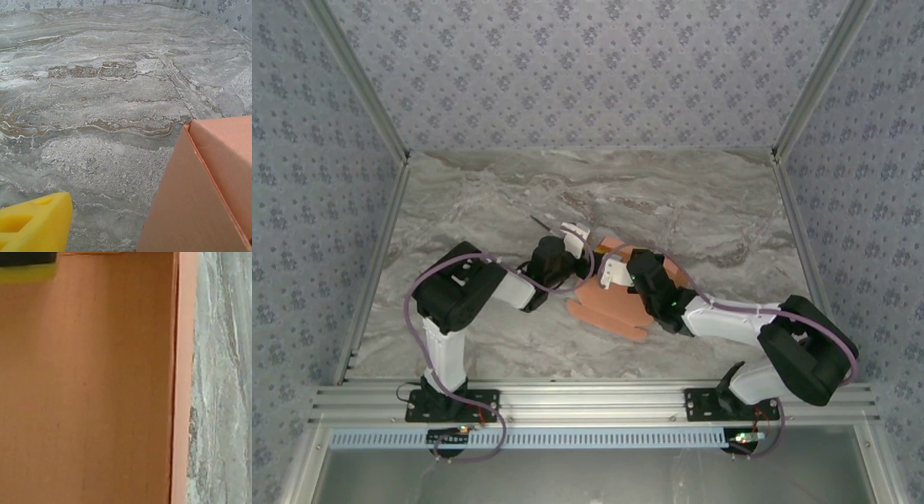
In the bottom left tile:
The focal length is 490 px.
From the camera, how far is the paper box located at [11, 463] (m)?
0.13
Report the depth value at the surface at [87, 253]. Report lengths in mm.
134
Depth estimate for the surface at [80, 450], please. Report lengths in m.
0.13
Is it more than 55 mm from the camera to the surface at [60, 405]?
Yes.
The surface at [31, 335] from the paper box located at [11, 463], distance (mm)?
35
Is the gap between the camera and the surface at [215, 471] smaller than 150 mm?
No.
